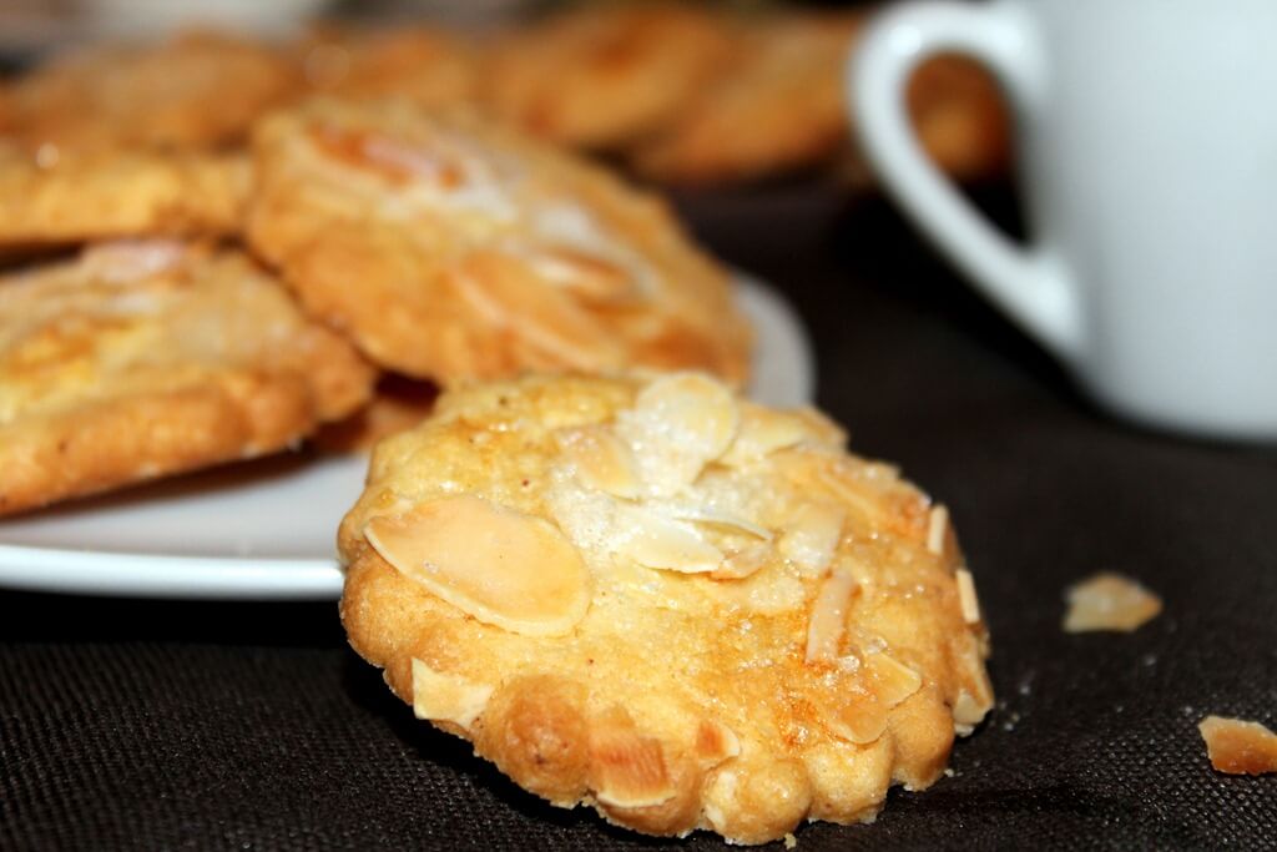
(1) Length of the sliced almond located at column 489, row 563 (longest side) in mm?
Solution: 20
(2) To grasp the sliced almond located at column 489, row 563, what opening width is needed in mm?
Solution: 9
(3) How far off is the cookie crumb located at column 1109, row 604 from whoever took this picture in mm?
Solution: 217
